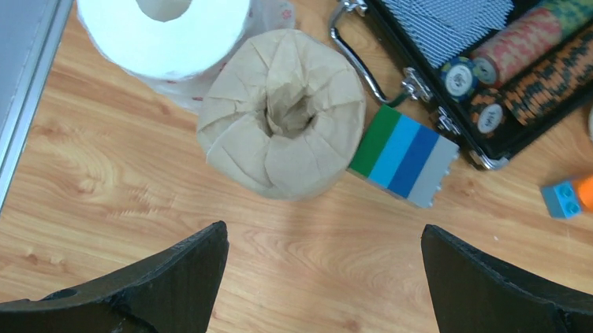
I'm trying to figure out which is closer to the gripper's fingertips, the white roll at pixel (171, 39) or the blue-green block at pixel (561, 198). Which is it?
a. the blue-green block
b. the white roll
b
To get the blue-green block at pixel (561, 198) over to the striped block at pixel (405, 157), would it have to go right or left in the image?
a. right
b. left
b
To get the striped block at pixel (405, 157) to the white roll, which way does it have to go in the frame: down or up?
a. up
b. down
a
